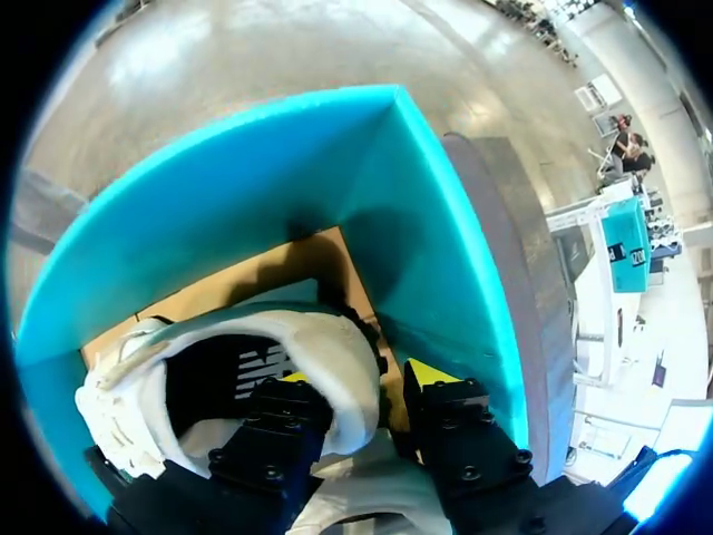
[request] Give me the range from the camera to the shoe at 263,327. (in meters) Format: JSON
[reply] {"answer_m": 0.083}
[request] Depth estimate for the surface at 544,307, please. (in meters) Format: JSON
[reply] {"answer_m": 0.274}
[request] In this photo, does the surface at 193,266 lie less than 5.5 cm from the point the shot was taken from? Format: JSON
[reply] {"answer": false}
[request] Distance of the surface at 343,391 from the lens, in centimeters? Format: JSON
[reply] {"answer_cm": 6.5}
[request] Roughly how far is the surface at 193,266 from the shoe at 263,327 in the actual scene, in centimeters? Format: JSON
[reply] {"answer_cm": 8.6}
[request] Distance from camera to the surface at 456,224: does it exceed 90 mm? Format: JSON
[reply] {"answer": false}
